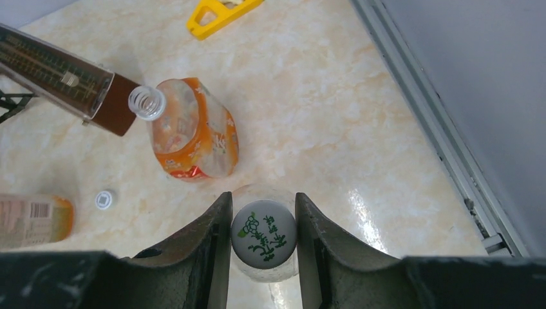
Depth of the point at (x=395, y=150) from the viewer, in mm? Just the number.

395

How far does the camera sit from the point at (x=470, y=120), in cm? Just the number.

37.7

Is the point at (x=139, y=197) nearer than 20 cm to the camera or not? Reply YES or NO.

NO

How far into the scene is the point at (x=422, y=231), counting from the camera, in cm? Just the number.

37.0

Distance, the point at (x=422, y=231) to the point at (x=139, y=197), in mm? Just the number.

417

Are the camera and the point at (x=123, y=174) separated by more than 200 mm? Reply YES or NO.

YES

